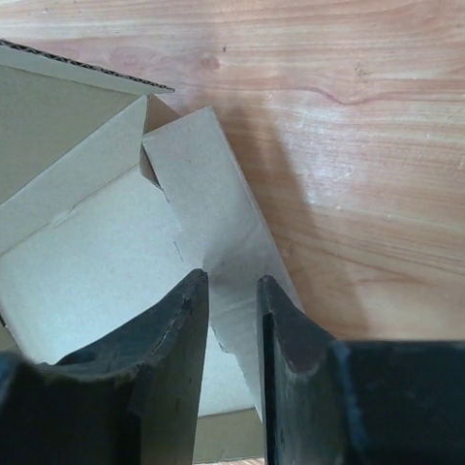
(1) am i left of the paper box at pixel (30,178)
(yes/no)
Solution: No
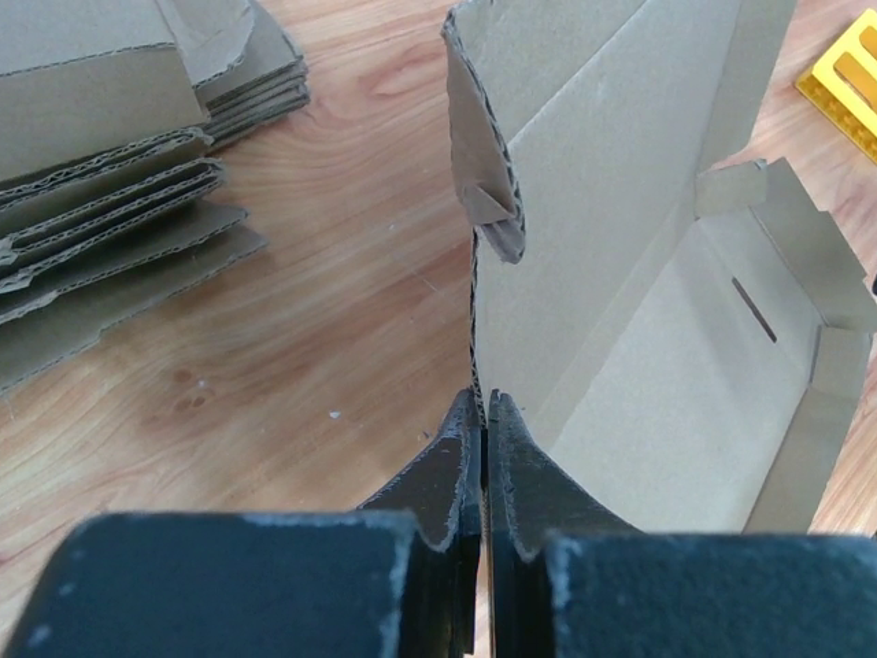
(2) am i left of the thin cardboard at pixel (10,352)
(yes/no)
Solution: No
